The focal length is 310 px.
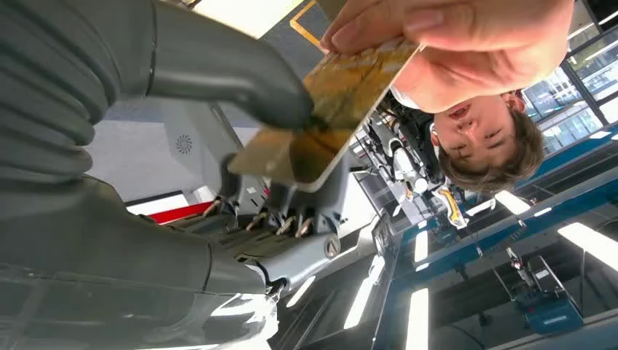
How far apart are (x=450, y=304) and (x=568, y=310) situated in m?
1.129

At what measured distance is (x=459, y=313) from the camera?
2.388 meters

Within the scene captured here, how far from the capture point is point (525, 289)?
158.7 centimetres

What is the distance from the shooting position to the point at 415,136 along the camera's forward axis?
1.728m

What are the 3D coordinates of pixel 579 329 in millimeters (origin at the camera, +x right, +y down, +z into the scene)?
(1274, 707, 1459)

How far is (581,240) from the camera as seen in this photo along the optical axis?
2107 mm

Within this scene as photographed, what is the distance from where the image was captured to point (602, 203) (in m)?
2.432

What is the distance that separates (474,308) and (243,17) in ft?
8.604

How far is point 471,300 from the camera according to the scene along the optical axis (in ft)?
7.873

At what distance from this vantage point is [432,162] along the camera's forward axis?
1.654 metres

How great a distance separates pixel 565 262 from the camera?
88.42 inches

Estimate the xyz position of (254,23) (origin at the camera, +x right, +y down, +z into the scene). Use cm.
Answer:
(-8.5, -24.8, 49.9)

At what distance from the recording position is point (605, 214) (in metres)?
2.366

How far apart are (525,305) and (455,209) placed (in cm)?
55.5

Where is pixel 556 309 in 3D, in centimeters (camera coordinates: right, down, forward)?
(114.2, 60.0, 142.7)
